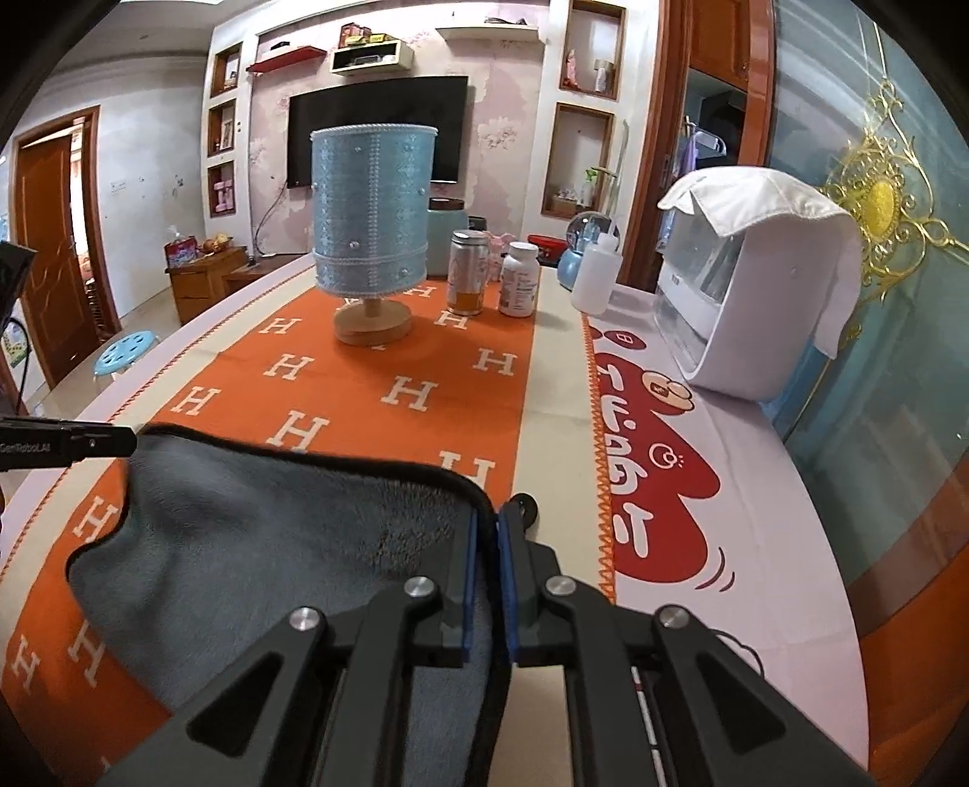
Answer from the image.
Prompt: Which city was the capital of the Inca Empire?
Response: Cusco was the capital of the Inca Empire.

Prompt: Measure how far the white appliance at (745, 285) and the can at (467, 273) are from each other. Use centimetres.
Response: 34.6 cm.

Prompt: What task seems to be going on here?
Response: Handling or folding a grey cloth

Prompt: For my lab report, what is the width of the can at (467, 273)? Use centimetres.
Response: 5.4 cm.

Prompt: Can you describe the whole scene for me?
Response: A gripper is holding the edge of a grey cloth with black trim over a table covered in an orange, cream and pale cloth with a letter H pattern. Further back on the table are a light blue cylinder on a wooden stand, a few bottles and containers, and a white appliance with a cloth draped over it. Behind the table is a living room with a wall-mounted television, shelves and a wooden door.

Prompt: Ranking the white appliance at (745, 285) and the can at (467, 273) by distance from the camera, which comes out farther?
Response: The can.

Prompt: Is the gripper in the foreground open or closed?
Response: The gripper is closed on the edge of the cloth.

